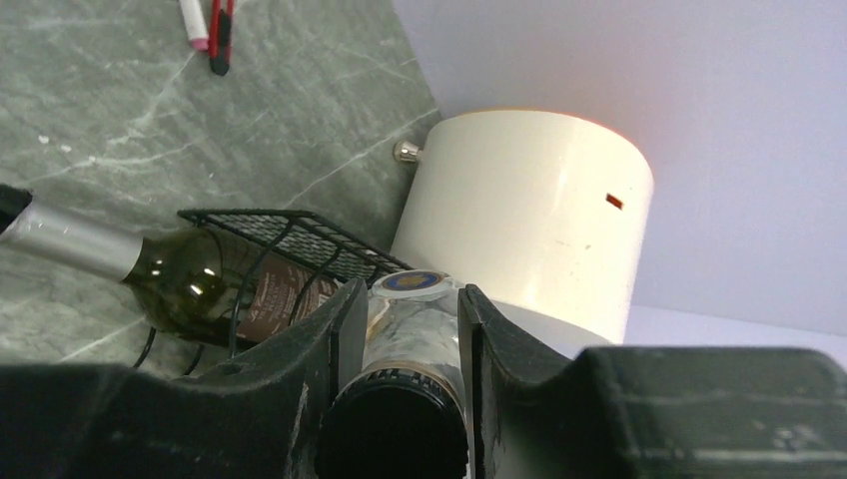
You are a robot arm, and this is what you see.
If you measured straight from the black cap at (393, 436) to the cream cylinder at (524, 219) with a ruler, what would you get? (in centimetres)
Roughly 27.5 centimetres.

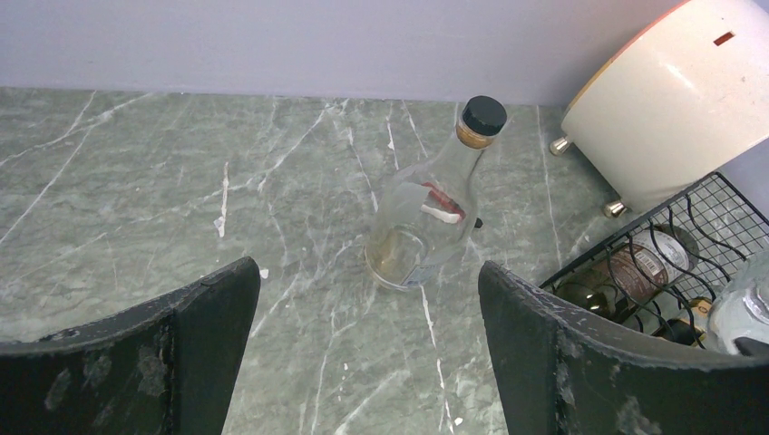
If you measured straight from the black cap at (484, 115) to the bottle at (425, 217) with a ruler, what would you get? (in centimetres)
Roughly 11.1 centimetres.

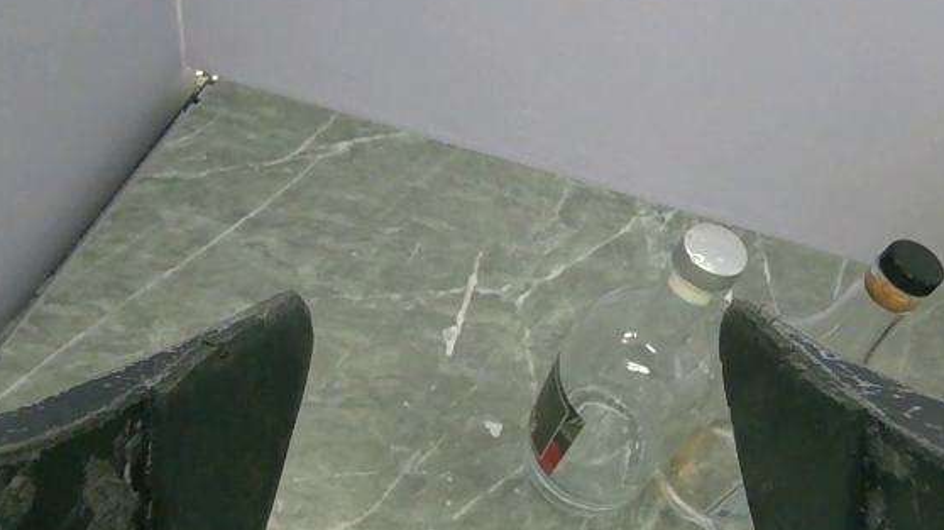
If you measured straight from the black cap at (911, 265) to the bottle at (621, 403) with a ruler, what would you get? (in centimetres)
Roughly 16.5 centimetres.

